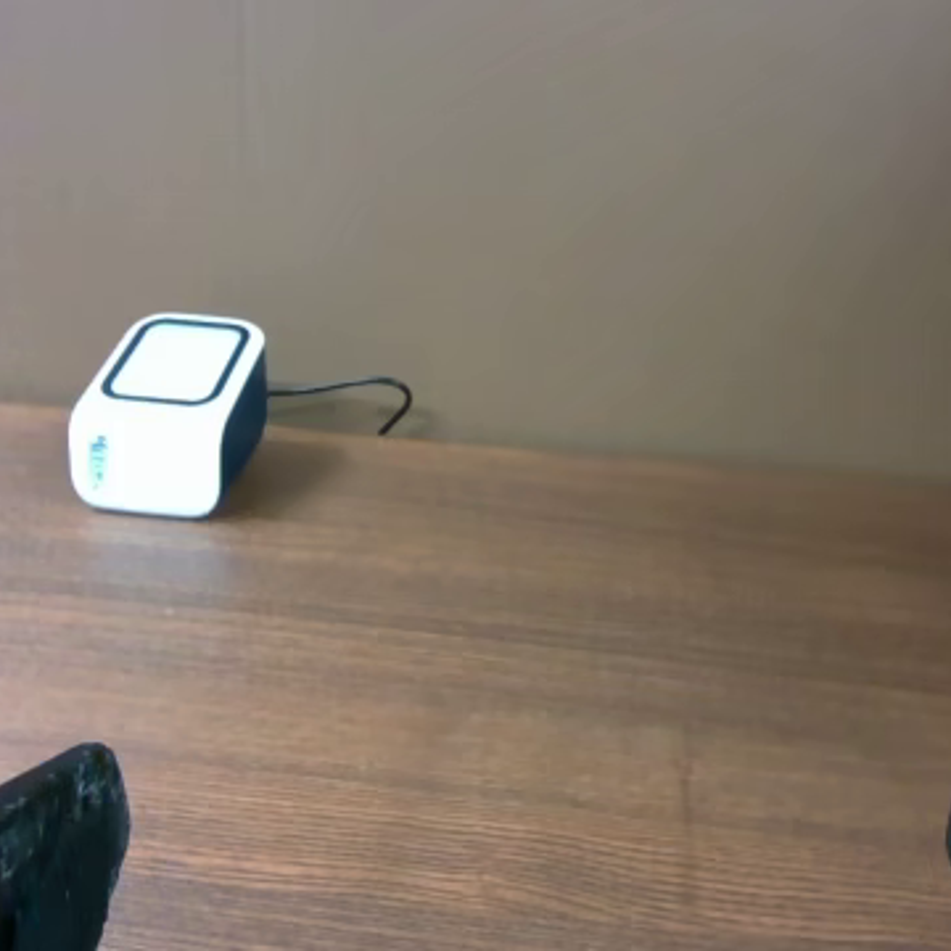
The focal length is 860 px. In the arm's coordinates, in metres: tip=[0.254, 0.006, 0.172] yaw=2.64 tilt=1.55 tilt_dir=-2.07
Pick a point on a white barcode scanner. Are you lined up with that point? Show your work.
White barcode scanner: at (167, 418)
Where the gripper would land if it went straight down: below the picture
Offset right in the picture ≈ -0.205 m
Offset up in the picture ≈ 0.379 m
Picture right, in the arm's axes = (cos(yaw), sin(yaw)) = (cos(2.64), sin(2.64)) = (-0.877, 0.481)
Picture up, in the arm's axes = (-sin(yaw), cos(yaw)) = (-0.481, -0.877)
Move = offset right × picture right + offset up × picture up = -0.205 × (-0.877, 0.481) + 0.379 × (-0.481, -0.877) = (-0.003, -0.431) m
New position = tip + move = (0.254, 0.006) + (-0.003, -0.431) = (0.251, -0.425) m
Length of the move = √((-0.003)² + (-0.431)²) = 0.431 m
Lined up (within 0.02 m)? 0.431 ≥ 0.02, so no
